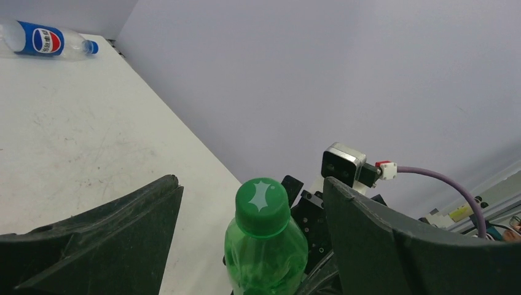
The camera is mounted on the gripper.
Prompt: Ignore everything else; how wide is the green cap? [cm]
Response: ~3.0 centimeters

Prompt: Okay, the blue-capped bottle located at [31, 39] versus the green cap: which one's closer to the camera?
Response: the green cap

